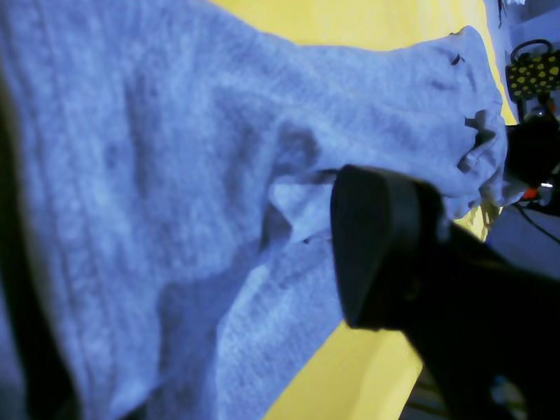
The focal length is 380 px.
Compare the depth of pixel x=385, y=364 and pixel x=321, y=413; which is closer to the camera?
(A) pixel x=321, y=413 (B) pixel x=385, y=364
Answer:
(A)
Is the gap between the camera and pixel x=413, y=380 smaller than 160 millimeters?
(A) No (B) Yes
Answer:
(A)
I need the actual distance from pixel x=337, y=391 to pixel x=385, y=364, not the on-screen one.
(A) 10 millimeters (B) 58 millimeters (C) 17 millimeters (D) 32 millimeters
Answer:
(B)
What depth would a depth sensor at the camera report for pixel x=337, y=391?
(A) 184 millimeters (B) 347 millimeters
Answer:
(A)
